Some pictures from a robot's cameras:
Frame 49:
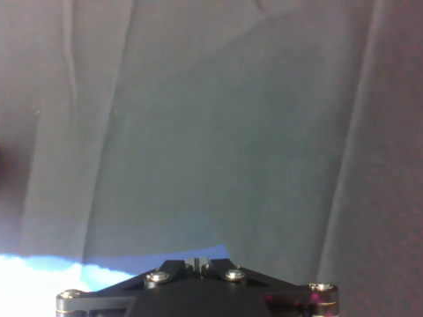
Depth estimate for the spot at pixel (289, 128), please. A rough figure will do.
35 cm.

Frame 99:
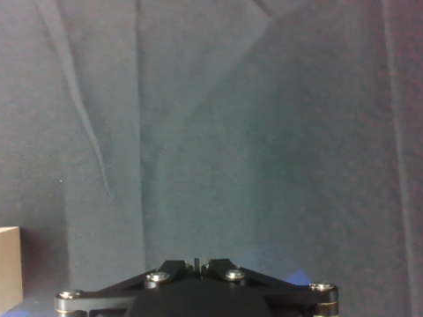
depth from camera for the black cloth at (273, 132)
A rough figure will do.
32 cm.

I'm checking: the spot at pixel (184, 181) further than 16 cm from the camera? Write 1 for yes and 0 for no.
1

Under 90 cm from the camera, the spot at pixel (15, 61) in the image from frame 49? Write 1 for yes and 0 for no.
1

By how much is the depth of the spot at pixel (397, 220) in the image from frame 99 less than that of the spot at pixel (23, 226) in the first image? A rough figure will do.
5 cm.

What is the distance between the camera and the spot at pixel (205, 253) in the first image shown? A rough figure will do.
36 cm.

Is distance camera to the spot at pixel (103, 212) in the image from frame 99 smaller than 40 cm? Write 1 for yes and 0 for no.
1

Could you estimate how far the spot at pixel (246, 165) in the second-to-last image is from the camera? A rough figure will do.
35 cm.

